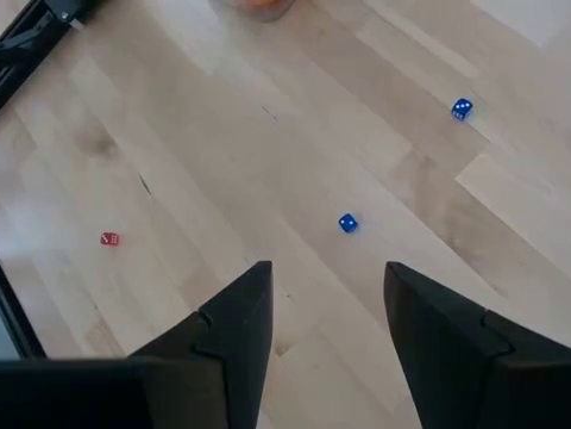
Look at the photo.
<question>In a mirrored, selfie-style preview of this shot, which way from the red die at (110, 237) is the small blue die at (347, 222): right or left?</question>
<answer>Left</answer>
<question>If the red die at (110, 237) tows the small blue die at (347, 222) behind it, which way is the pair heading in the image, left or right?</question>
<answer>Left</answer>
